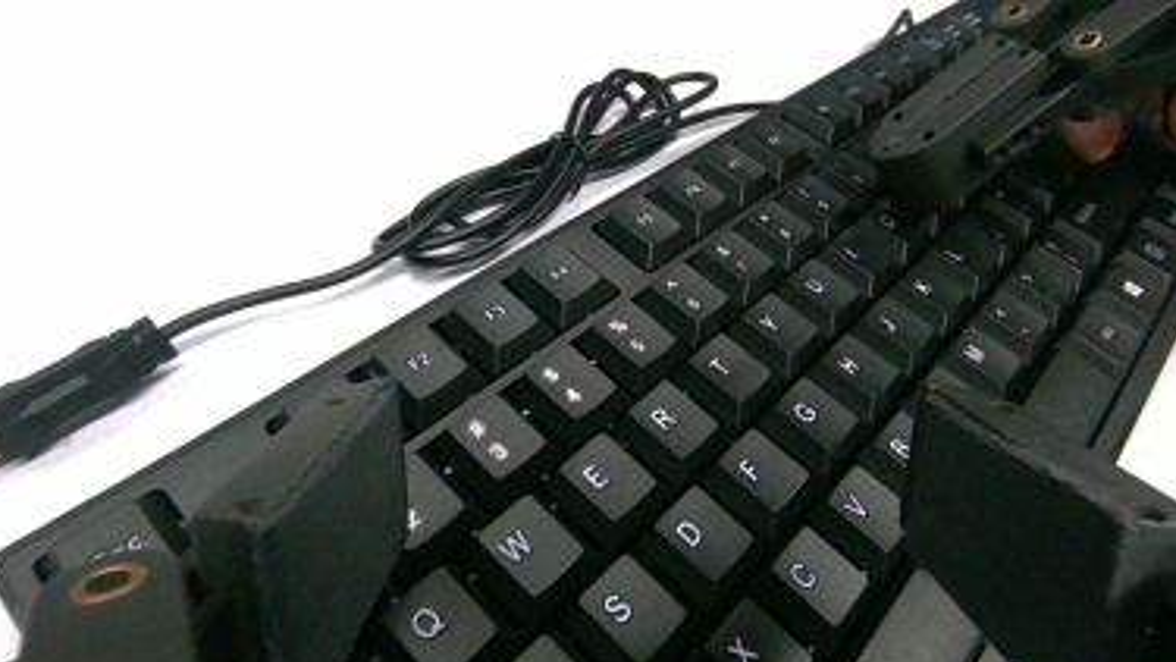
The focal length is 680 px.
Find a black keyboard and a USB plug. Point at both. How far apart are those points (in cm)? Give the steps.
Black keyboard: at (656, 597), depth ≈ 11.2 cm
USB plug: at (45, 403), depth ≈ 12.8 cm
Gap across the image ≈ 11.9 cm
Depth gap = 12.8 − 11.2 = 1.6 cm
Distance = √(gap across the image² + depth gap²) = √(11.9² + 1.6²) = 12.0 cm
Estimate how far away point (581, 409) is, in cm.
13.1
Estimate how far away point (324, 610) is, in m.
0.071
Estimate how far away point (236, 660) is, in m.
0.062
